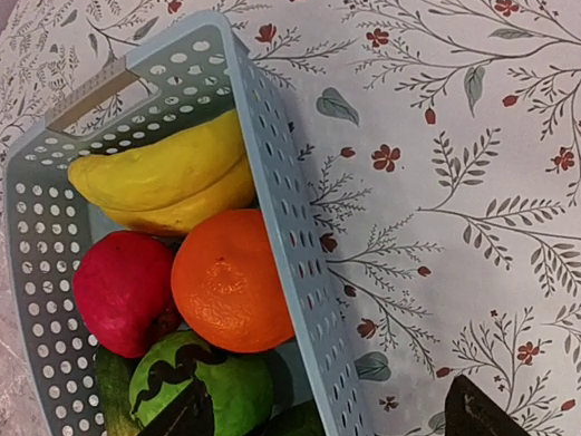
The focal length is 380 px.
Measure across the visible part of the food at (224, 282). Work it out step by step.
Physical span ≈ 6.8 cm
Edge pixels: (207, 220), (244, 353)
Apparent span = √((244 - 207)² + (353 - 220)²) = 138 px
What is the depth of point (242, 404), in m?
0.17
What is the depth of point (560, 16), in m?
0.20
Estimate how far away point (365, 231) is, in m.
0.22
